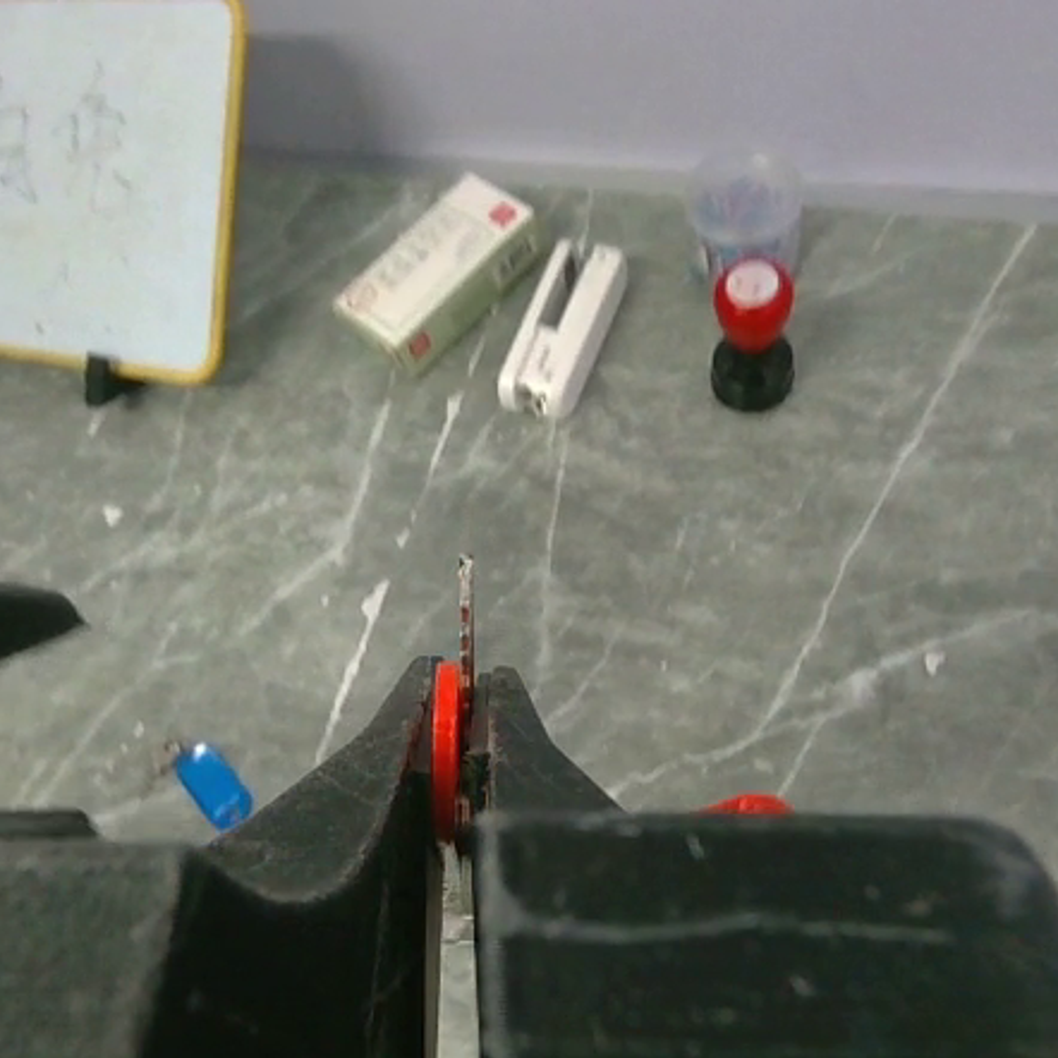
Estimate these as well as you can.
<question>If you measured straight from the white stapler seen at (575, 300) to the small box seen at (465, 252) with a ruler, what would you get?
A: 13 inches B: 6 inches C: 3 inches</question>
<answer>C</answer>
<question>Length of the white stapler (longest side)?
A: 4 inches B: 7 inches</question>
<answer>A</answer>
<question>Actual length of the small box, please.
A: 2 inches B: 4 inches C: 8 inches</question>
<answer>B</answer>
<question>Find the depth of the white stapler.
A: 20 inches B: 10 inches</question>
<answer>A</answer>
<question>check: width of the small box < 4 inches?
A: Yes B: No</question>
<answer>A</answer>
<question>Exceeds 1 inch in width: the white stapler?
A: Yes B: No</question>
<answer>A</answer>
